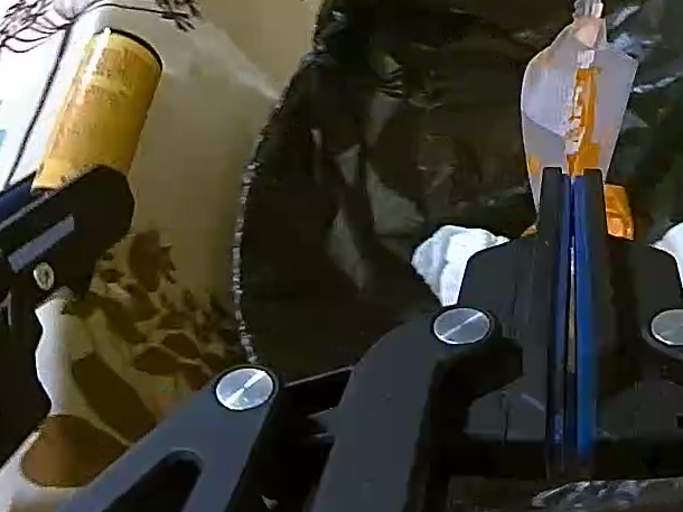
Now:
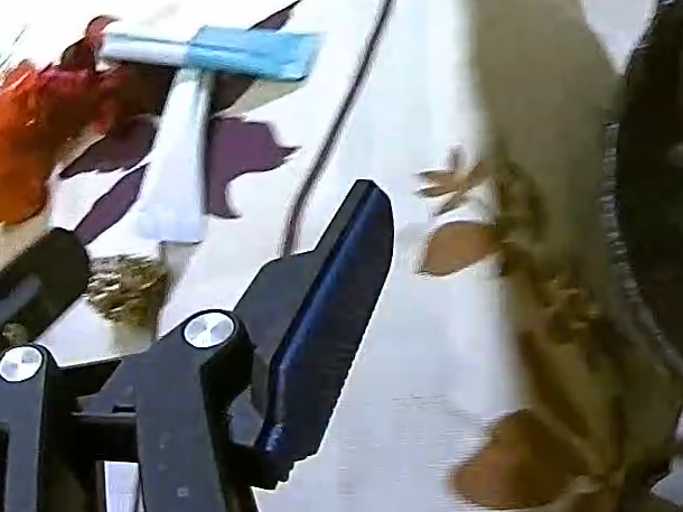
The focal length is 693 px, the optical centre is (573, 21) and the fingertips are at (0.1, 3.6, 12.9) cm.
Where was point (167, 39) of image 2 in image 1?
out of view
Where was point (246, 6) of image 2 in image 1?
out of view
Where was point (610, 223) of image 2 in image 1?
[234, 271]
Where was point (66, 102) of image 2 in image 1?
out of view
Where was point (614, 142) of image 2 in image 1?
[245, 198]
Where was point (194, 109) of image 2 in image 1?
out of view
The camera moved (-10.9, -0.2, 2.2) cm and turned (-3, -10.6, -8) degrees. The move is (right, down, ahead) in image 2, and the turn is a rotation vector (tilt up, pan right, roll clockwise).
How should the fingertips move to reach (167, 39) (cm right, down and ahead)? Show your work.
Match in image 1: out of view, so can't triangulate
Depth ≈ 22.6 cm
Right of the camera ≈ -15.1 cm
Down from the camera ≈ 0.7 cm
Offset = (right, down, depth) − fingertips = (-15.1, 0.7, 22.6) − (0.1, 3.6, 12.9) = (-15.2, -2.9, 9.7) cm
Would closing now pinch that exact spot? no
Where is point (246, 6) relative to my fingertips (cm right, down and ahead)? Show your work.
Match in image 1: out of view, so can't triangulate
Depth ≈ 27.1 cm
Right of the camera ≈ -13.9 cm
Down from the camera ≈ -0.6 cm
Offset = (right, down, depth) − fingertips = (-13.9, -0.6, 27.1) − (0.1, 3.6, 12.9) = (-14.0, -4.2, 14.2) cm
Would closing now pinch that exact spot? no
